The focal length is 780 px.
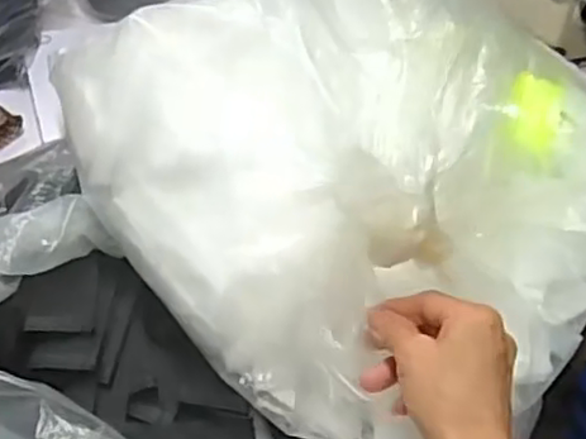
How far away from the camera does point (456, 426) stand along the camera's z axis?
0.39 meters

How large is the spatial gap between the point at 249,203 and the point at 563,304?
20.8 centimetres

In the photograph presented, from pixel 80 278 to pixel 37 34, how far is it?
0.49 meters

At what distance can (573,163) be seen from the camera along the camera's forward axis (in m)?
0.54

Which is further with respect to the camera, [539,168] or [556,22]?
[556,22]

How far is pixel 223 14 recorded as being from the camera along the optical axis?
0.53 m

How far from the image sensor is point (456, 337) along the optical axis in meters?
0.42

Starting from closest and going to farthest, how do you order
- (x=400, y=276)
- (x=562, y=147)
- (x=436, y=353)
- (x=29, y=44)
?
(x=436, y=353) → (x=400, y=276) → (x=562, y=147) → (x=29, y=44)

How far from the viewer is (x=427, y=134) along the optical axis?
1.523 ft

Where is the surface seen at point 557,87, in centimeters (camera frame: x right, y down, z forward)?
(19.6, -9.9, 58.8)

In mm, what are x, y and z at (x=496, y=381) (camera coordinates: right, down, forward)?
(103, 82, 414)

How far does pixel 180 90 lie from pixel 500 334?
0.810ft

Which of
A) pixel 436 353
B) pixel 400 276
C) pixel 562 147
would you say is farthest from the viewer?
pixel 562 147

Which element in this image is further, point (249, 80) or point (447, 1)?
point (447, 1)

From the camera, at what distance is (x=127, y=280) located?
22.33 inches

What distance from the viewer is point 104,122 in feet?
1.80

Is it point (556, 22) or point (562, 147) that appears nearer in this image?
point (562, 147)

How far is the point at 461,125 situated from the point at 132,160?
0.21 metres

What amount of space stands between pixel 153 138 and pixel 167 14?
119 millimetres

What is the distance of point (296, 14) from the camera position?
51.7cm

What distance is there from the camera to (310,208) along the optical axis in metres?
0.49

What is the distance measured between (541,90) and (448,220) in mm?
152

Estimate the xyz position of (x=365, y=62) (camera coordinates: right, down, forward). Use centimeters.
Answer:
(4.8, -10.5, 51.8)
